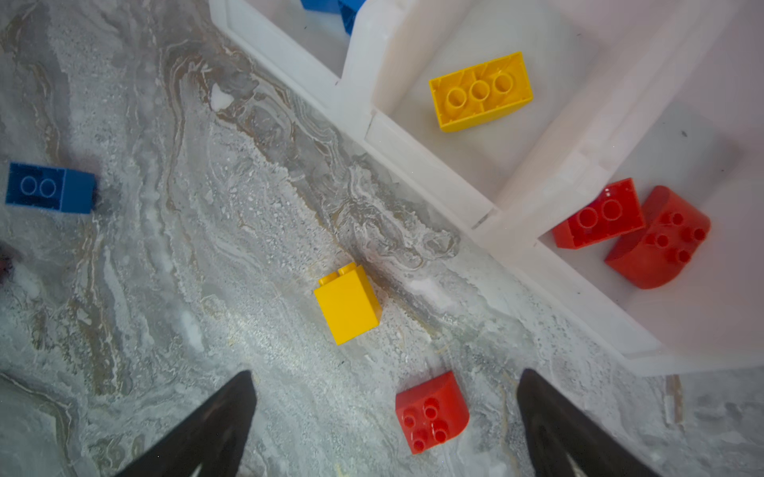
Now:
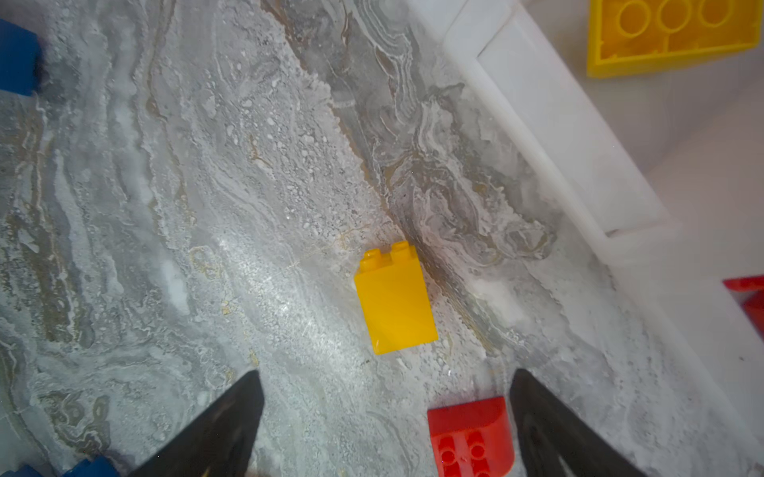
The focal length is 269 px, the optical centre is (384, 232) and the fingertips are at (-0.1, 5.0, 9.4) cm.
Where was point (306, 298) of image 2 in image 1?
[289, 320]
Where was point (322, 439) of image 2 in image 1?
[317, 438]
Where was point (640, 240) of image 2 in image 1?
[486, 227]
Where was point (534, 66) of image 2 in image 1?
[394, 139]
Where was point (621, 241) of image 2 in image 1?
[478, 230]
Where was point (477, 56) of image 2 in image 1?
[364, 138]
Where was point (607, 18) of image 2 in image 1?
[441, 100]
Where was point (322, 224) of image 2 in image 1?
[294, 262]
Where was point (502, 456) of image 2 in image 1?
[456, 417]
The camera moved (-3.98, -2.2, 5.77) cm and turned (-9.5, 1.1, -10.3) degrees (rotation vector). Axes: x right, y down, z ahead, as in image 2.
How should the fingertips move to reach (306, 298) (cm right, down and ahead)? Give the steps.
In image 1: (289, 320)
Lens distortion: small
With the camera's turn undone = (289, 320) rotated by (9.5, -1.1, 10.3) degrees = (277, 255)
Disparity in y = 255 - 298 = -43 px
Pixels from centre = 255 - 232 = 23 px
Depth = (focal length * move down - pixels from centre * move ahead) / disparity = (269 * (-2.2) - 23 * 5.77) / (-43) = (-591.8 - 132.71) / (-43) = -724.51 / (-43) = 16.8 cm
Right of the camera: about -4.9 cm
Down from the camera: about 3.9 cm
Offset = (right, down, depth) - fingertips = (-4.9, 3.9, 16.8) - (-0.1, 5.0, 9.4) = (-4.8, -1.1, 7.4) cm
Between the fingers? no
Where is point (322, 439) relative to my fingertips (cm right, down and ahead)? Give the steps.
In image 1: (317, 438)
Lens distortion: small
With the camera's turn undone = (317, 438) rotated by (9.5, -1.1, 10.3) degrees = (290, 362)
Disparity in y = 362 - 439 = -77 px
Pixels from centre = 362 - 232 = 130 px
Depth = (focal length * move down - pixels from centre * move ahead) / disparity = (269 * (-2.2) - 130 * 5.77) / (-77) = (-591.8 - 750.1) / (-77) = -1341.9 / (-77) = 17.4 cm
Right of the camera: about -4.0 cm
Down from the camera: about 12.6 cm
Offset = (right, down, depth) - fingertips = (-4.0, 12.6, 17.4) - (-0.1, 5.0, 9.4) = (-3.9, 7.6, 8.0) cm
Between the fingers? no
